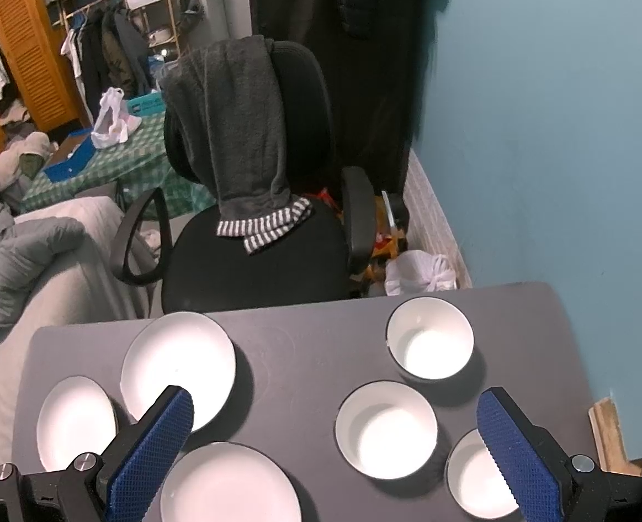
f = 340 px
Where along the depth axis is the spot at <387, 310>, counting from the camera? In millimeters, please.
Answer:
478
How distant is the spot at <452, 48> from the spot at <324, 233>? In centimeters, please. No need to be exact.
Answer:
63
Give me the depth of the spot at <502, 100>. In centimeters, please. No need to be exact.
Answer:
62
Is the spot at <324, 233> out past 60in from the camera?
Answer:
No.
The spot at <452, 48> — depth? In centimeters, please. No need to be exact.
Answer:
75
